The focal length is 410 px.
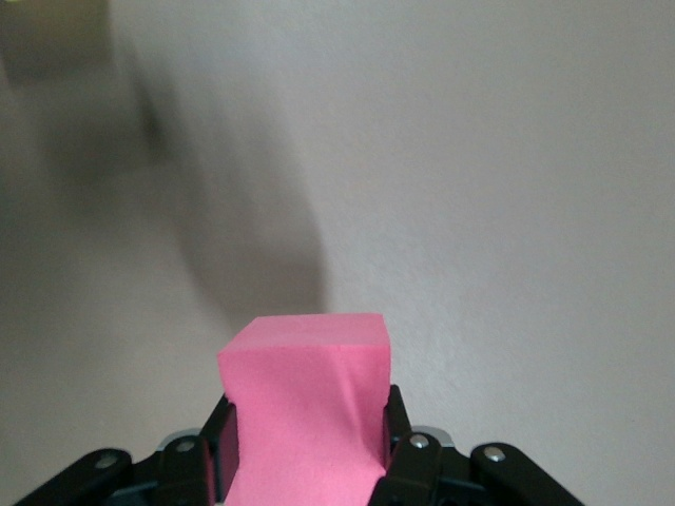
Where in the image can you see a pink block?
(306, 405)

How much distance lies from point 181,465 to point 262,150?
190 millimetres

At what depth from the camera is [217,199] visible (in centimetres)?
25.3

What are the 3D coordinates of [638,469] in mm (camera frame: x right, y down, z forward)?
(220, 159, 299)

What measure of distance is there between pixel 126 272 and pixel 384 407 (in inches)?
7.54

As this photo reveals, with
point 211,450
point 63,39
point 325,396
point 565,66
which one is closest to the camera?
point 211,450

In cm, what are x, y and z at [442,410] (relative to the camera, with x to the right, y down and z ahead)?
(7.1, 10.7, 28.0)

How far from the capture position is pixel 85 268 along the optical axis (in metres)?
0.250

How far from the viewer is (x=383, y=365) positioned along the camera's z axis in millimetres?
138

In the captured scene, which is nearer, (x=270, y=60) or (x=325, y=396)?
(x=325, y=396)

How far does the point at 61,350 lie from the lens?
0.254m

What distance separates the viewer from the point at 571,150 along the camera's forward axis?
270 millimetres

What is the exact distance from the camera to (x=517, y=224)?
0.272 m

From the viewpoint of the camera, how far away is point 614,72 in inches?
10.50

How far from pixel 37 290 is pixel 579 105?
0.366m

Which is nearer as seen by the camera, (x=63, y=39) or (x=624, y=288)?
(x=63, y=39)

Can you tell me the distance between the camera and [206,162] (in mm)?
250

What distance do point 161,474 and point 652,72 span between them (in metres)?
0.350
